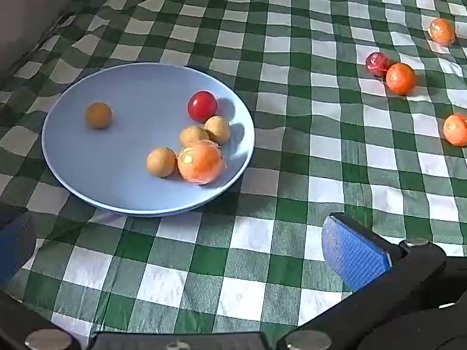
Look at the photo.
Query: To pan the camera from the red fruit at <376, 63> toward the orange fruit at <457, 126>, which way should it not turn, right or left?
Result: left
Query: In standard image coordinates, is the x value of the blue plate at <100, 166> less than half the image width?
Result: yes
Query: In this photo, which edge of the red fruit at <376, 63> faces toward the orange fruit at <457, 126>: left or right?
Result: right
